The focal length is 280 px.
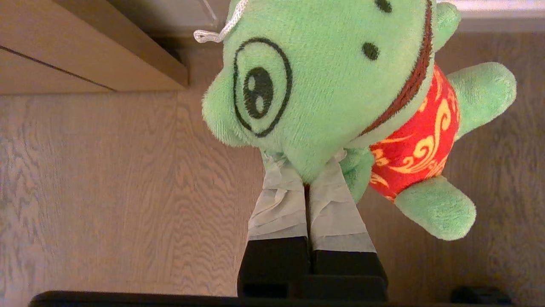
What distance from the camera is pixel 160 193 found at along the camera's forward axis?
58.9cm

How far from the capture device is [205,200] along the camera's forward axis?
1.911 feet

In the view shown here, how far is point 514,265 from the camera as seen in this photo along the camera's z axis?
1.790 feet

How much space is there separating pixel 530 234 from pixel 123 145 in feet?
2.80

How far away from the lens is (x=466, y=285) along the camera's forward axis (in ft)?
1.80

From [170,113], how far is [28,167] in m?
0.35

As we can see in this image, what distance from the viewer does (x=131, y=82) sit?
0.51 metres

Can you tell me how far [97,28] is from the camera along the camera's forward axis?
305mm

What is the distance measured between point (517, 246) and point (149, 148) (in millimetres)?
775

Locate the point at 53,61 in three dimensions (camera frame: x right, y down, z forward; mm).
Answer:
(-317, -139, 394)

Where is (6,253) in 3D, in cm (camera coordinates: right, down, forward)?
(-60.4, 21.6, 62.1)

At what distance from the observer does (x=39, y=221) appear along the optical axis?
61.4 cm

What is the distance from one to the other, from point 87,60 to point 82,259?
17.69 inches

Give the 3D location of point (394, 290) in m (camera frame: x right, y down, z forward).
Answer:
(0.246, 0.270, 0.559)

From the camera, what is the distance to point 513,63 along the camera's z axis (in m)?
0.55

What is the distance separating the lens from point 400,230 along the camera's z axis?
559mm

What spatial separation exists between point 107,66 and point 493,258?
0.78 m

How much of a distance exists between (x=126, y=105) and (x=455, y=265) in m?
0.76
